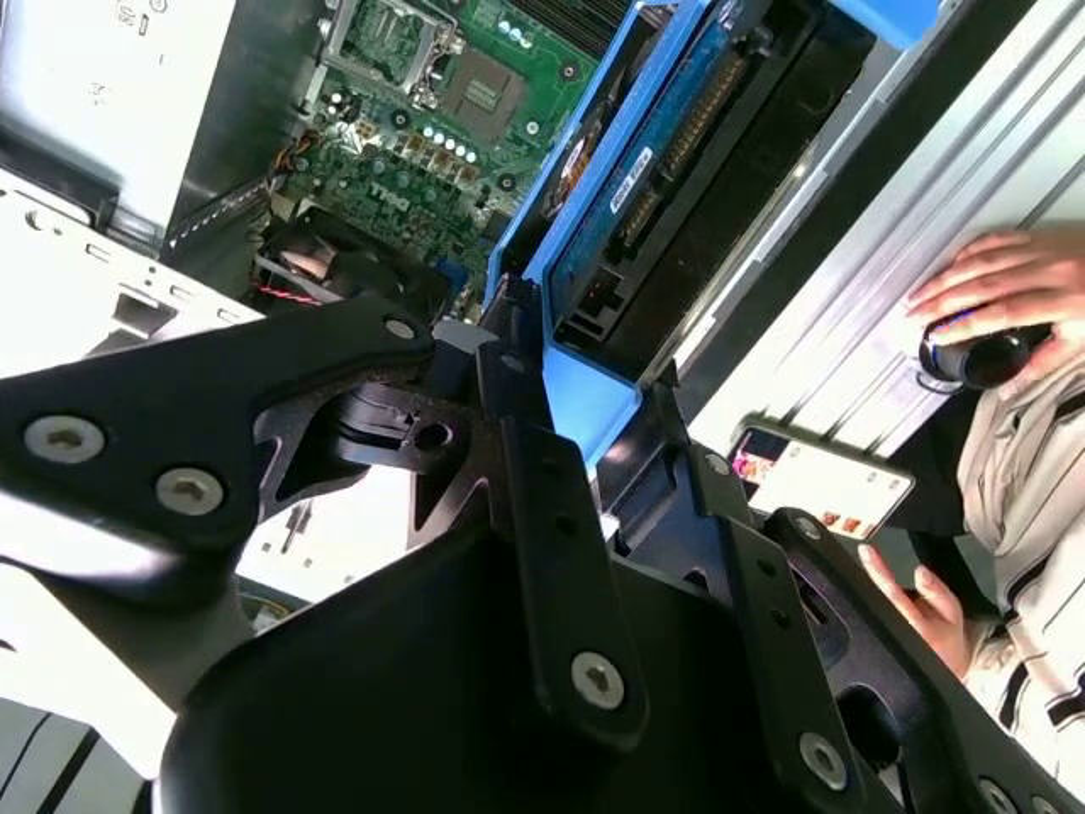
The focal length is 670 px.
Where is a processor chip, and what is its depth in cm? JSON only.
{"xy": [484, 97], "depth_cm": 40.5}
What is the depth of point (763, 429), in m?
0.53
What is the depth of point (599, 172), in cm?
14.7
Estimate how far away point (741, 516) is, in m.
0.11
